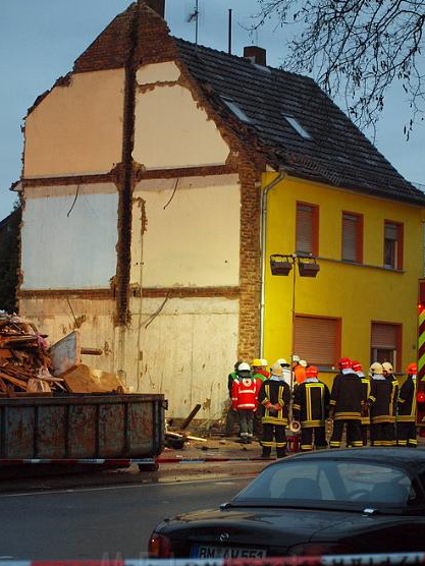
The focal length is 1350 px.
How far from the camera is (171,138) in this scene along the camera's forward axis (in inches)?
1371

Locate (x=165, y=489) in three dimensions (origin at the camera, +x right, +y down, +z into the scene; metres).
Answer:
(-0.62, 2.74, 17.94)

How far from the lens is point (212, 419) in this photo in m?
32.7

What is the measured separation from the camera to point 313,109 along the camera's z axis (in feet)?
50.2

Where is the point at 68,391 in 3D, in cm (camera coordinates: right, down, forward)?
(-240, 181, 2253)

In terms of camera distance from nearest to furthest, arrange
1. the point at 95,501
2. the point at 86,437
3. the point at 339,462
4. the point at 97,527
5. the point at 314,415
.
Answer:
1. the point at 339,462
2. the point at 97,527
3. the point at 95,501
4. the point at 86,437
5. the point at 314,415

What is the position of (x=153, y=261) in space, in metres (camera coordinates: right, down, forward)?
(-1.53, -0.57, 34.99)

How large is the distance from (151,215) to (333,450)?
87.3ft

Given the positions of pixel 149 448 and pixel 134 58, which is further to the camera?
pixel 134 58

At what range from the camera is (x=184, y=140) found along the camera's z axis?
3449 cm

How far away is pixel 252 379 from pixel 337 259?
23.2 feet

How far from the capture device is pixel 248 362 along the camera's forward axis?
32.4 metres

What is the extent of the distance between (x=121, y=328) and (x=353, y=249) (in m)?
6.74

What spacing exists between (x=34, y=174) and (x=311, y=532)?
31.2m

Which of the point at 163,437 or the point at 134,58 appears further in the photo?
the point at 134,58

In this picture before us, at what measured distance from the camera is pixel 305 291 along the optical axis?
34.3 meters

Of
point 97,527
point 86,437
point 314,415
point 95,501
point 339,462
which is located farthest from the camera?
point 314,415

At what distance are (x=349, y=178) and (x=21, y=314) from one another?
389 inches

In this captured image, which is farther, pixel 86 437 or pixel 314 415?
pixel 314 415

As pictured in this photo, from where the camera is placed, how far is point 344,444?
95.2 feet

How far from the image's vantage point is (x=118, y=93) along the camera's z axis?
3629cm

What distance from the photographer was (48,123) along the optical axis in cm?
3743

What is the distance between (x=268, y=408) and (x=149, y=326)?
11.4 meters
